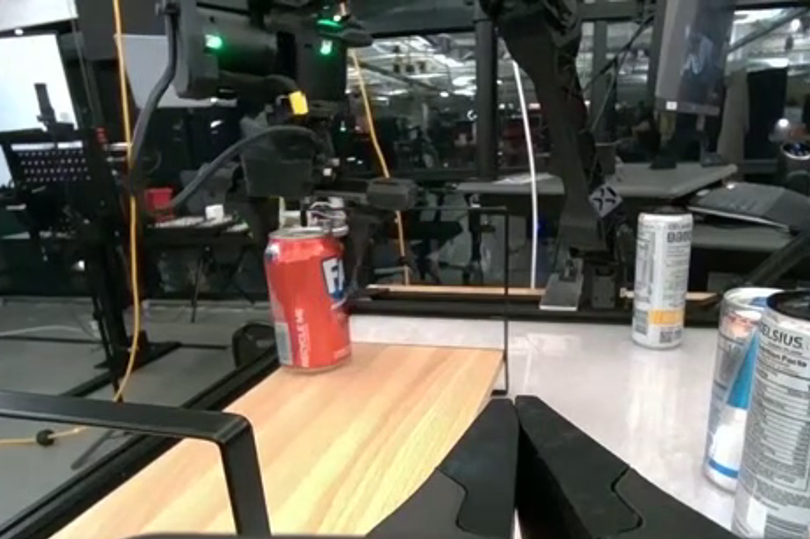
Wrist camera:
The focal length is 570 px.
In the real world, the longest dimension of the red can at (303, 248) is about 12.0 cm.
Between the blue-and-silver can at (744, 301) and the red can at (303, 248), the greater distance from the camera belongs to the red can.
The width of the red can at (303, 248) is 6.1 cm.
